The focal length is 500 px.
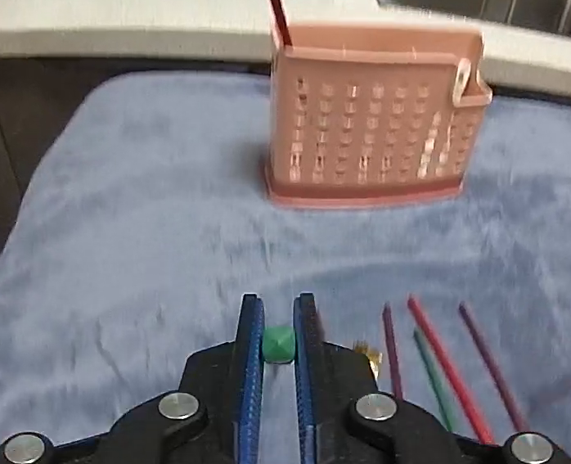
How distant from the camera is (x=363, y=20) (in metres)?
0.614

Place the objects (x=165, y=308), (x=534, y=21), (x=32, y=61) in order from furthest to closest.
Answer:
(x=534, y=21) → (x=32, y=61) → (x=165, y=308)

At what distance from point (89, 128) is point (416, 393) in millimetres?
420

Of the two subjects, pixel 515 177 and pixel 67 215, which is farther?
pixel 515 177

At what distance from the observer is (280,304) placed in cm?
36.3

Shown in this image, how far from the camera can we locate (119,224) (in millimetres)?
404

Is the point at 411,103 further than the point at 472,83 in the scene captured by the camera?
No

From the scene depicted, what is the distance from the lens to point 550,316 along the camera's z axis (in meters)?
0.360

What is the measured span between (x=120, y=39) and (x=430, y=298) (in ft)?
1.537

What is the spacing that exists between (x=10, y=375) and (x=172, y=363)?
0.116m

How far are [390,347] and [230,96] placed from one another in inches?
13.50

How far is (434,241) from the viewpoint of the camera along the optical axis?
0.415 metres

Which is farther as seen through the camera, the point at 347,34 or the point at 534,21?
the point at 534,21

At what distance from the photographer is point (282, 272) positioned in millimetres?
385

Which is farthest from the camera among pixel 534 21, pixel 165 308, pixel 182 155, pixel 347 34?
pixel 534 21

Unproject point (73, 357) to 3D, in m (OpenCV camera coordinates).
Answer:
(-0.144, 0.089, 0.317)

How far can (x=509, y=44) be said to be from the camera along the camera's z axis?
61.3 centimetres

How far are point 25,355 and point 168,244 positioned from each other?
14.4 centimetres

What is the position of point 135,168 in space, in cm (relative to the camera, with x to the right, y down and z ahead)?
(-14.2, -5.9, 45.8)

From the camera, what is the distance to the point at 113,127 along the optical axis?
0.508 m

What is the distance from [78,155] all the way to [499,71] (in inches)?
20.61

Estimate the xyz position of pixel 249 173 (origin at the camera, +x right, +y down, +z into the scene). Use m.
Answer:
(-0.033, -0.054, 0.463)

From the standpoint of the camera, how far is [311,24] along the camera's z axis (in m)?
0.381
